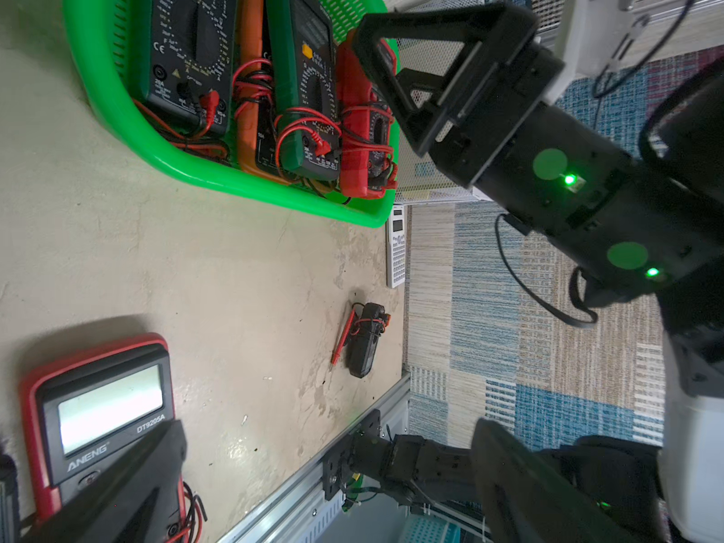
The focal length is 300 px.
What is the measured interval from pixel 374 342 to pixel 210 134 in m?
0.396

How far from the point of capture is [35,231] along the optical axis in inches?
6.78

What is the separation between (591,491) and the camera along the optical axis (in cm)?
34.1

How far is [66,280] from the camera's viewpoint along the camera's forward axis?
188 mm

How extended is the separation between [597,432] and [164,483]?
0.816m

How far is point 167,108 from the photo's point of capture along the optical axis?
213 millimetres

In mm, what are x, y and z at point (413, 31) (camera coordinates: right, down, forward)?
(26, -117, 159)

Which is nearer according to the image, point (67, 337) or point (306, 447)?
point (67, 337)

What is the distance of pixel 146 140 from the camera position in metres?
0.149

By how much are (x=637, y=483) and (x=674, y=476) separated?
0.082m

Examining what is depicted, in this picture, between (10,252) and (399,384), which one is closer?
(10,252)

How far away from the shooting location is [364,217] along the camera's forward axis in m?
0.363

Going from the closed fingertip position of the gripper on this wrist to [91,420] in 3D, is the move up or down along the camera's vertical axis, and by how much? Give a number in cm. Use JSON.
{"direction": "down", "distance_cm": 4.3}

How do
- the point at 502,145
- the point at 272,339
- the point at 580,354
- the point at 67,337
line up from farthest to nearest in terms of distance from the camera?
the point at 580,354 → the point at 272,339 → the point at 67,337 → the point at 502,145

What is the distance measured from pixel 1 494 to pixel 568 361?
818mm

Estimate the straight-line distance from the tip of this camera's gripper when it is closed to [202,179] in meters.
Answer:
0.156

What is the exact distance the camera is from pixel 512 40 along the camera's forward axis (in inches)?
5.30

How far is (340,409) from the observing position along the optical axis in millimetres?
528

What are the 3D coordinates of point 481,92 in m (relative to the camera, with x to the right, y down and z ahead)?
(0.055, -0.080, 0.149)

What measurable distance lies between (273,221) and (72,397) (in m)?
0.240

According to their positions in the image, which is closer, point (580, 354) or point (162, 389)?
point (162, 389)

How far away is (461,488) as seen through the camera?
44.7cm

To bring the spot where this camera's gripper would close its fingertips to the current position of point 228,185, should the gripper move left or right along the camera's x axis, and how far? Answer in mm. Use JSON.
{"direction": "left", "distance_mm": 79}

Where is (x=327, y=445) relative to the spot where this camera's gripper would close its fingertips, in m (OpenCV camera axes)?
(-0.048, 0.216, 0.401)

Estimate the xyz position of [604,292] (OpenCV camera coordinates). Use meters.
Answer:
(0.132, 0.011, 0.184)

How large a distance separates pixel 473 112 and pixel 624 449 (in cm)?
38.6

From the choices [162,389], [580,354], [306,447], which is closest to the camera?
[162,389]
